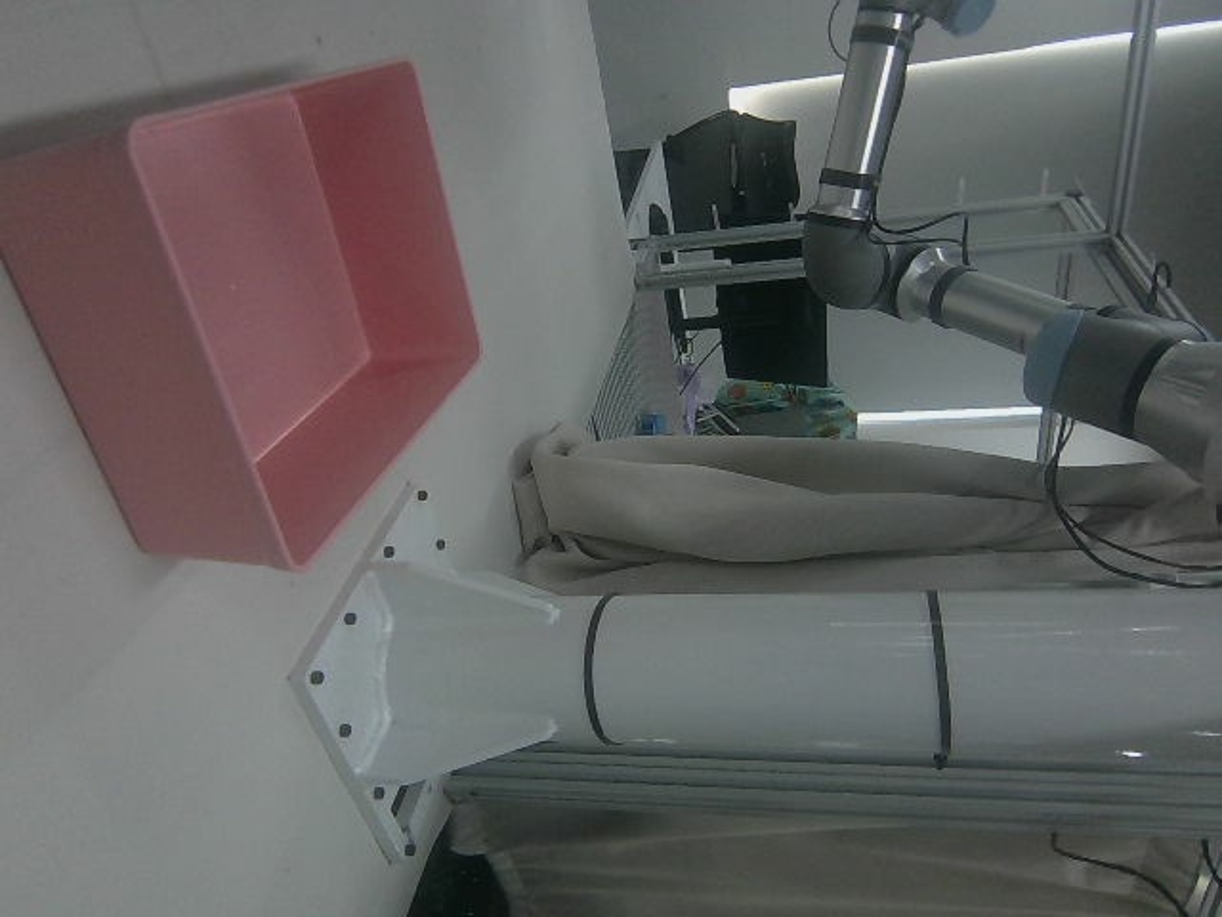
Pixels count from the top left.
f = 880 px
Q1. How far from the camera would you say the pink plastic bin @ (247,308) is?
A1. around 60.4 cm

